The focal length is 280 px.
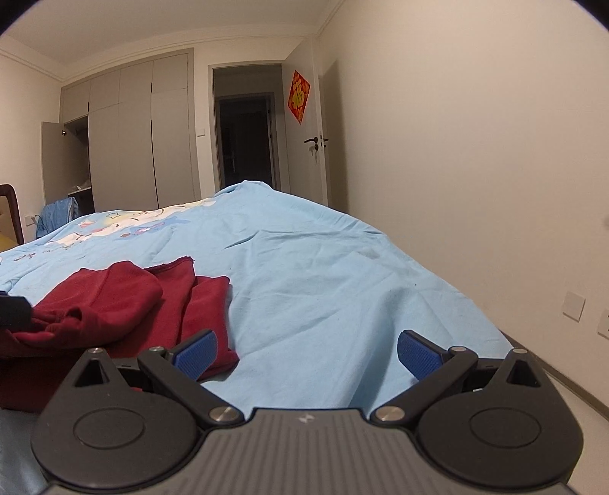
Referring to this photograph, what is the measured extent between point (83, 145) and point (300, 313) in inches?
162.78

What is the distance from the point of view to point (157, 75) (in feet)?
7.40

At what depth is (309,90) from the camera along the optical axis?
2.14m

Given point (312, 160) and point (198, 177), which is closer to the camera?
point (312, 160)

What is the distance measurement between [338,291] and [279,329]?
74 millimetres

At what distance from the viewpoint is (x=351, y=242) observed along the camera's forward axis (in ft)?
1.50

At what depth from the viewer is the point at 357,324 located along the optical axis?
0.682 feet

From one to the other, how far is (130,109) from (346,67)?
229.8cm

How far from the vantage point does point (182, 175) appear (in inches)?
105.74

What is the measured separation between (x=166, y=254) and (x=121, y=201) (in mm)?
2772

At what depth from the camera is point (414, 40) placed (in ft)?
4.00

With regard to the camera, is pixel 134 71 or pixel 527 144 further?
pixel 134 71

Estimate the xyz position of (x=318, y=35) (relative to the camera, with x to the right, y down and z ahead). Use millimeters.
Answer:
(103, -2620, 2467)

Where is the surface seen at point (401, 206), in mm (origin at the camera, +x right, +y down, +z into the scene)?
(640, -400, 1861)

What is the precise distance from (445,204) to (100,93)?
359.4cm

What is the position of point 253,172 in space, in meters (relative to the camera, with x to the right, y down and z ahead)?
(-0.905, -1.482, 4.371)

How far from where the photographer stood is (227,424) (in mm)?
54

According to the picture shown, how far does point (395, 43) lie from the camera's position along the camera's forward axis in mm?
1386

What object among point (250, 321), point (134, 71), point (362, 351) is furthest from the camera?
point (134, 71)

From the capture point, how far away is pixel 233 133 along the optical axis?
4048mm

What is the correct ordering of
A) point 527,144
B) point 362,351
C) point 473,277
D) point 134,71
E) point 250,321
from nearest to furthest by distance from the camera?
1. point 362,351
2. point 250,321
3. point 527,144
4. point 473,277
5. point 134,71

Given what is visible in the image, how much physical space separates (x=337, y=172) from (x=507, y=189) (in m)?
1.94

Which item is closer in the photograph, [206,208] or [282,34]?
[206,208]
